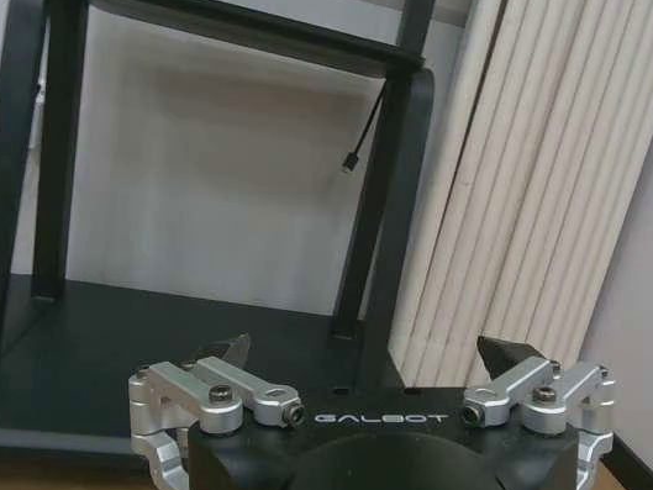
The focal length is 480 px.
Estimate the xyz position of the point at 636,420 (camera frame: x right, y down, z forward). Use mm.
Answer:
(539, 305, 825)

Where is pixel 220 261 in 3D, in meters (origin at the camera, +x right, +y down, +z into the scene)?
(-0.213, 0.032, 0.983)

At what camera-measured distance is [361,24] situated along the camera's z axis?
879 mm

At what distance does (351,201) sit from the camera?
3.193ft

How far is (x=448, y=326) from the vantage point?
2.926 feet

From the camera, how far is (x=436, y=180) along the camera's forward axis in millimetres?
830

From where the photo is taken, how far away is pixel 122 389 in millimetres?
646

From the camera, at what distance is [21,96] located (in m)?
0.605

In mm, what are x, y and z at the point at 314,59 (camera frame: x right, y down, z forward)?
(-20, -305, 790)

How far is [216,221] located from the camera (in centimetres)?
96.0

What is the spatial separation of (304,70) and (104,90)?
36.2 centimetres

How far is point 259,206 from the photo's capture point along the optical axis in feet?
3.149

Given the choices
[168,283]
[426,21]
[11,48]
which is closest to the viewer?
[11,48]

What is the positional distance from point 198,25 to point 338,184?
399 millimetres

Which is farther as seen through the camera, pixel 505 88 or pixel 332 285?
pixel 332 285

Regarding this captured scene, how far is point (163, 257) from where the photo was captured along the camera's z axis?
3.181 ft

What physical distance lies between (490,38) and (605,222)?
395mm

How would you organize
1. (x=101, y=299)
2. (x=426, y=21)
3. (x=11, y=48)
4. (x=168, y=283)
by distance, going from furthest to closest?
(x=168, y=283) → (x=101, y=299) → (x=426, y=21) → (x=11, y=48)

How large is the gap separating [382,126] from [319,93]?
6.32 inches

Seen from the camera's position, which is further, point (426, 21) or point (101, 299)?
point (101, 299)

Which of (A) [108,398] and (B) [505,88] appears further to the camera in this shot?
(B) [505,88]

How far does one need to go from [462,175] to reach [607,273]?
37.2 cm

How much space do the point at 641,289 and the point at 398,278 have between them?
0.480m
